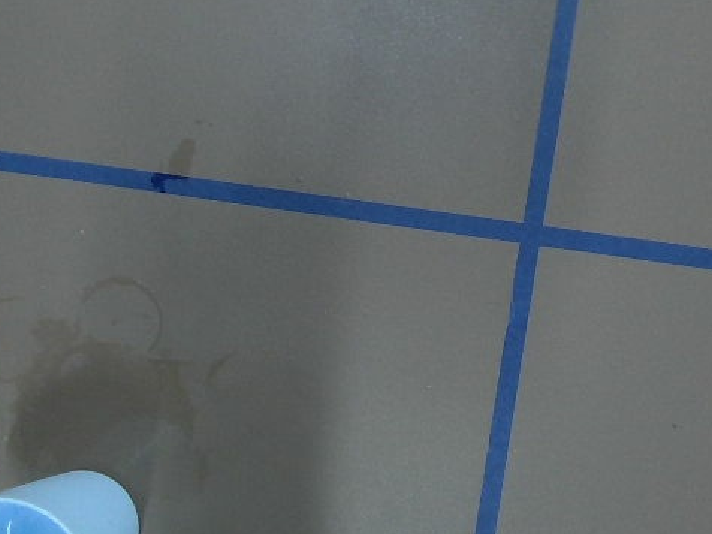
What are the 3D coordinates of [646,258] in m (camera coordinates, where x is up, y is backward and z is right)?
(0.004, -0.347, 0.144)

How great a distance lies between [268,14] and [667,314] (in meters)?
0.25

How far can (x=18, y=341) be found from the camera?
35.1 centimetres

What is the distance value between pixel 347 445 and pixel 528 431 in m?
0.09

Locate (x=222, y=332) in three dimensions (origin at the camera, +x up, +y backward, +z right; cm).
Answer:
(-3.4, -35.0, -6.8)

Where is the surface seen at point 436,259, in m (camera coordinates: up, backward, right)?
(0.004, -0.349, 0.040)

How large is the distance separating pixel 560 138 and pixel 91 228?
241 millimetres

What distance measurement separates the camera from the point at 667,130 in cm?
34.8

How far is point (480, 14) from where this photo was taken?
0.35m

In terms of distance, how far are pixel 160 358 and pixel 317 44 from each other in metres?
0.18

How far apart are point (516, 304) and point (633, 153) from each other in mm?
94

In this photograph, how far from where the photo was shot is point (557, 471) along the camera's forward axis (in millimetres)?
346

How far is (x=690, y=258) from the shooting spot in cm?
34.6

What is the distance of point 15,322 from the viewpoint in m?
0.35

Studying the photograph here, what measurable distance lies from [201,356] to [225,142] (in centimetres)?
11.0

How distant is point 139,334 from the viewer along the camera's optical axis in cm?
35.0

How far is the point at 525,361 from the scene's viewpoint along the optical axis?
1.139ft

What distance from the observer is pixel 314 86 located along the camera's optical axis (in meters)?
0.35
